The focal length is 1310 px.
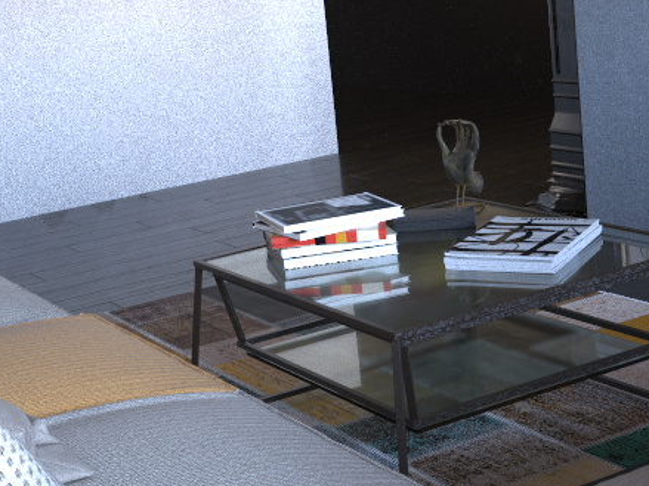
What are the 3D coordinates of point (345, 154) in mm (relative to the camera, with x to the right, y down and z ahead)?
(98, -433, 6423)

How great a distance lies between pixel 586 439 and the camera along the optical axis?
9.15 feet

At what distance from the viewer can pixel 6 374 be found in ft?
7.26

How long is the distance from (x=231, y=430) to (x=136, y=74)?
412 cm

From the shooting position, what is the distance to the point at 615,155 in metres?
4.34

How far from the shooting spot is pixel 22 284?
4.51 metres

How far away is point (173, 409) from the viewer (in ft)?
6.64

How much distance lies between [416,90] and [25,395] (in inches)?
256

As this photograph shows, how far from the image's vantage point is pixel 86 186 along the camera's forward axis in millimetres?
5796

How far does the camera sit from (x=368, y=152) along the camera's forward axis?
6.40m

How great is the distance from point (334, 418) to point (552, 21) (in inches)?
86.8

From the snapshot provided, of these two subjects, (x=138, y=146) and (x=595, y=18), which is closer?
(x=595, y=18)

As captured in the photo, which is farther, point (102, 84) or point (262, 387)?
point (102, 84)

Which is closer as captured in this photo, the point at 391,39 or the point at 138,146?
the point at 138,146

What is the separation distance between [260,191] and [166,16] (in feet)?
3.04

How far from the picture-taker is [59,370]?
223 centimetres

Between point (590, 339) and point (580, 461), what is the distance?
27cm

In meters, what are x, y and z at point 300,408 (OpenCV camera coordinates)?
(-0.06, 0.39, 3.09)

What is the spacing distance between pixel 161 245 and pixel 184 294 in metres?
0.76

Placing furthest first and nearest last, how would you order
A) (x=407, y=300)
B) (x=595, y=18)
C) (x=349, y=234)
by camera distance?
(x=595, y=18), (x=349, y=234), (x=407, y=300)

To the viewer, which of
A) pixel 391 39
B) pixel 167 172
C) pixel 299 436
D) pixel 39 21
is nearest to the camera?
pixel 299 436

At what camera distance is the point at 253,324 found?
149 inches

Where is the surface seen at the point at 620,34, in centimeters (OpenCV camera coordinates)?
(92, -65, 421)
